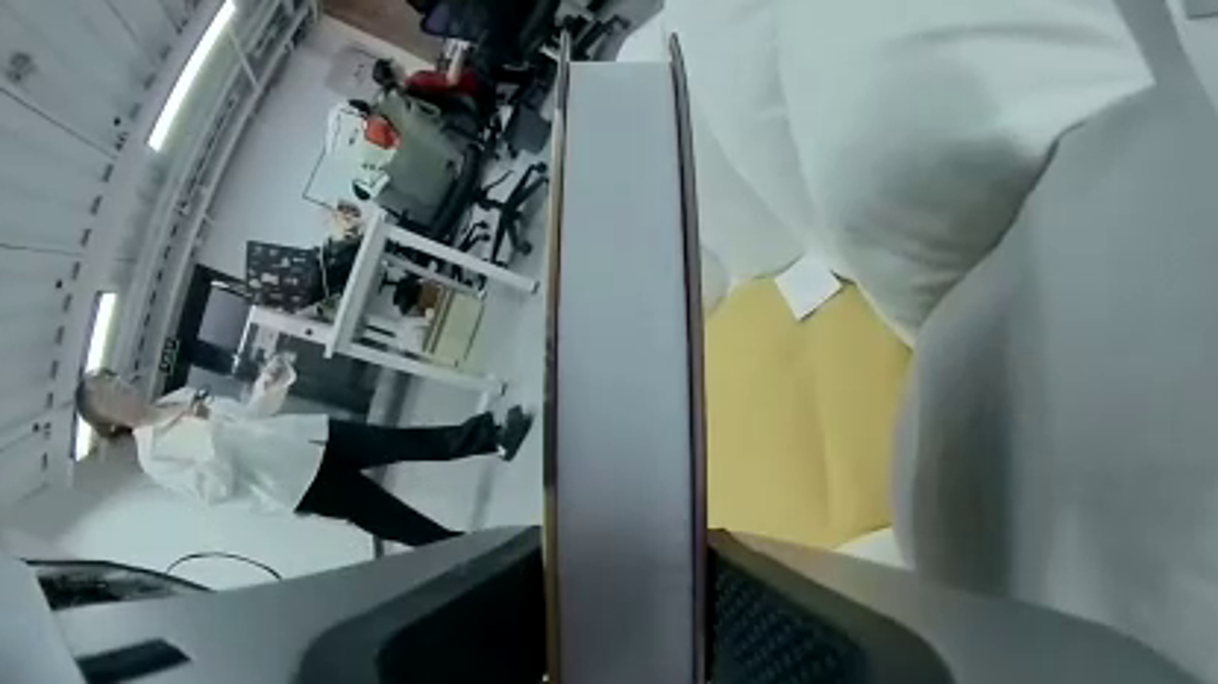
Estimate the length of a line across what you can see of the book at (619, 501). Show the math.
True size ≈ 3.1 cm
Edges: (544, 501), (697, 501)
Size in the image = 697 − 544 = 153 px
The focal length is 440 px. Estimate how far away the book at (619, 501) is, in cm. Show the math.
Depth = focal length × true size ÷ size in the image = 440 × 3.1 ÷ 153 = 8.9 cm
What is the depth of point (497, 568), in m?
0.076
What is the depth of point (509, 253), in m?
2.635
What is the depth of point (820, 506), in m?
0.390
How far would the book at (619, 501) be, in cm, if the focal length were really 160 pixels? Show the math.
Depth = focal length × true size ÷ size in the image = 160 × 3.1 ÷ 153 = 3.2 cm
